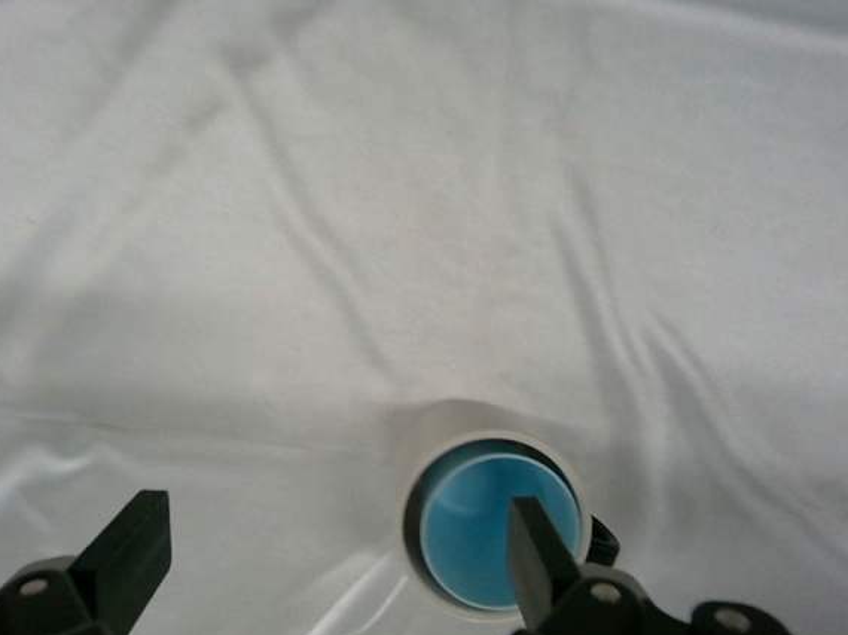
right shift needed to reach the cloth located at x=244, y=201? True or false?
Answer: False
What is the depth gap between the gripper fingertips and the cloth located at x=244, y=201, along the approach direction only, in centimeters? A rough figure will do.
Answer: That'd be 19 cm.
